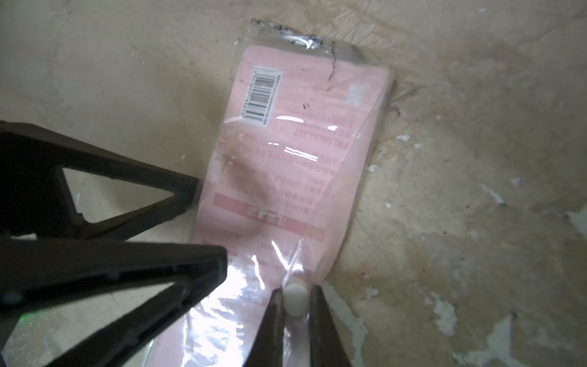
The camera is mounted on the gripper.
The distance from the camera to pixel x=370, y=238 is 9.8 cm.
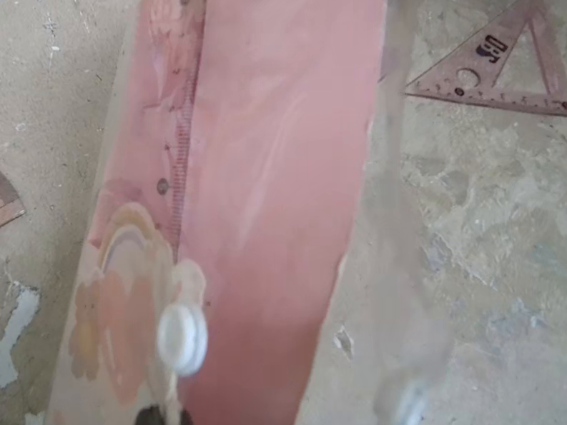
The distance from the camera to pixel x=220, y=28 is 11.5 cm.
